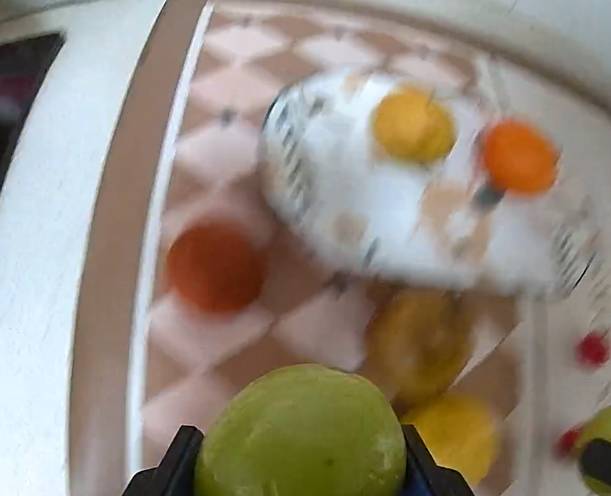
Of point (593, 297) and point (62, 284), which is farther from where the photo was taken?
point (593, 297)

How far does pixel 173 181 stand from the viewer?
0.26 meters

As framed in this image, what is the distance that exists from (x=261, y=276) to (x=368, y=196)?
100 millimetres

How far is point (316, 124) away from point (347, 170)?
0.04 m

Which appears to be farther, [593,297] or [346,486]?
[593,297]

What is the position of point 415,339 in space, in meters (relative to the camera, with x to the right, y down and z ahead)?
(0.057, 0.046, 0.194)

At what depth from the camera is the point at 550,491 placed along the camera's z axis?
233mm

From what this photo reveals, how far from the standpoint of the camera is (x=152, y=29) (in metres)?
0.31

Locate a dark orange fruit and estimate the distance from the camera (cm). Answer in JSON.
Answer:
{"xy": [215, 275], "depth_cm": 19.7}

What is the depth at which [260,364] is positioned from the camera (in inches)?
9.14

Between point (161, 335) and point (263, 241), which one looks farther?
point (263, 241)

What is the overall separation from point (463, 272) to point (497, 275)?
30mm

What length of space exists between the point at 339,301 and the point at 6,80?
14.33 inches

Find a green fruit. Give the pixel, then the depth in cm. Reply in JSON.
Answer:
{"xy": [300, 471], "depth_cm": 7.4}

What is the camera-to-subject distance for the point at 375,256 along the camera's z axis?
25.0 cm

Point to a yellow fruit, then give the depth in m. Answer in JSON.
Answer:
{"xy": [413, 125], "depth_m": 0.247}

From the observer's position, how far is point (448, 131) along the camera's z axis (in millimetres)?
248

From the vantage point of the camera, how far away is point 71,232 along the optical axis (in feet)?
0.79

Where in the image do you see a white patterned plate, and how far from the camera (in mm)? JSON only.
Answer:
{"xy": [357, 233], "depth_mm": 260}

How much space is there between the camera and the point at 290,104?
270mm

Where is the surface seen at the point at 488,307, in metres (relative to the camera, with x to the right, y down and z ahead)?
(0.137, 0.040, 0.272)
